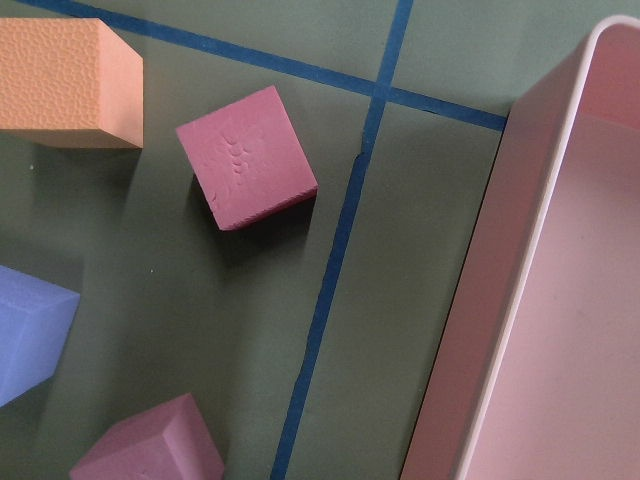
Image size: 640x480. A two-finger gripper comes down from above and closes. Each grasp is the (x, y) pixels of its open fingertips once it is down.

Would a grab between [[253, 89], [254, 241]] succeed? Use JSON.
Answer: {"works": true}

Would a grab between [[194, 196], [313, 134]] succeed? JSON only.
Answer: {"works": true}

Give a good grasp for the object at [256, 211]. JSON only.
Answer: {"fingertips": [[192, 192], [315, 137]]}

